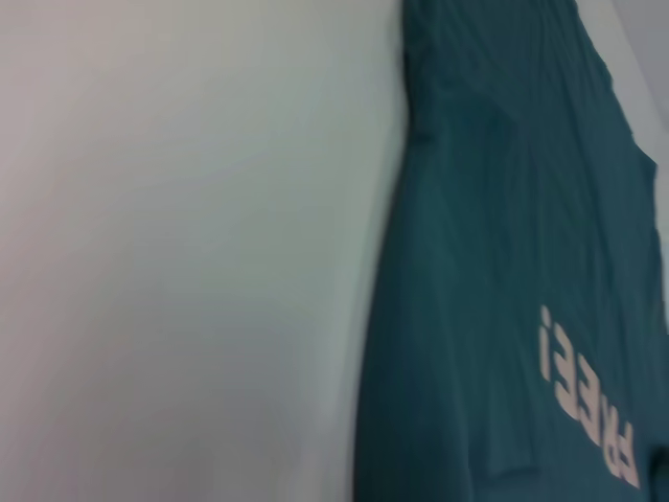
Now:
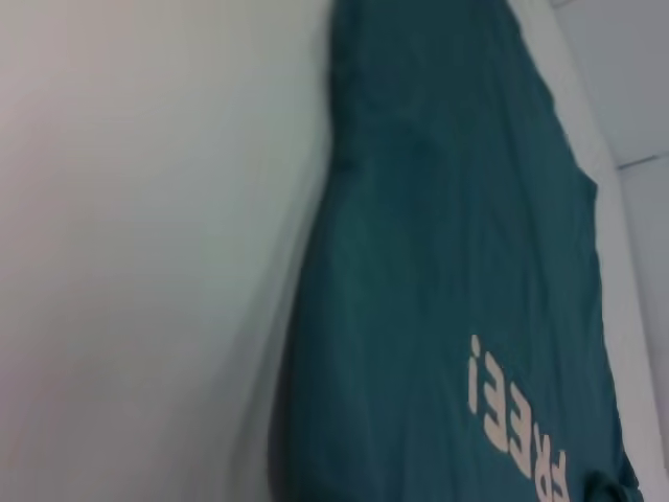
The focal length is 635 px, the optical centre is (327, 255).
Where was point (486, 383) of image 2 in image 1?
[556, 352]
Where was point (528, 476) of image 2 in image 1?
[597, 444]
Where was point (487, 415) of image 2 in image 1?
[558, 383]
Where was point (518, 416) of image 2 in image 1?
[587, 387]
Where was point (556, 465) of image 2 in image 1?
[623, 437]
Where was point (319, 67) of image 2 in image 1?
[395, 45]
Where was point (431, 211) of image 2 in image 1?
[500, 185]
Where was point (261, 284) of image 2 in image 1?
[354, 246]
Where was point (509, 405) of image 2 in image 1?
[578, 375]
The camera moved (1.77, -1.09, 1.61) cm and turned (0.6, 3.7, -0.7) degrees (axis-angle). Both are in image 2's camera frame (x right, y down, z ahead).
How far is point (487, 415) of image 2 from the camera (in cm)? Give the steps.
In image 1: (558, 383)
Lens distortion: small
Corrected for the turn = (558, 383) rotated by (-0.6, -3.7, 0.7) degrees = (511, 390)
Parallax in y = 390 - 415 = -25 px
Pixels from centre = 390 - 255 = 135 px
Depth = (focal length × move down - pixels from centre × move ahead) / parallax = (635 × (-1.09) - 135 × 1.61) / (-25) = (-692.15 - 217.35) / (-25) = -909.5 / (-25) = 36.4 cm
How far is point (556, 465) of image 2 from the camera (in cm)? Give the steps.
In image 1: (623, 437)
Lens distortion: small
Corrected for the turn = (623, 437) rotated by (-0.6, -3.7, 0.7) degrees = (573, 442)
Parallax in y = 442 - 465 = -23 px
Pixels from centre = 442 - 255 = 187 px
Depth = (focal length × move down - pixels from centre × move ahead) / parallax = (635 × (-1.09) - 187 × 1.61) / (-23) = (-692.15 - 301.07) / (-23) = -993.22 / (-23) = 43.2 cm
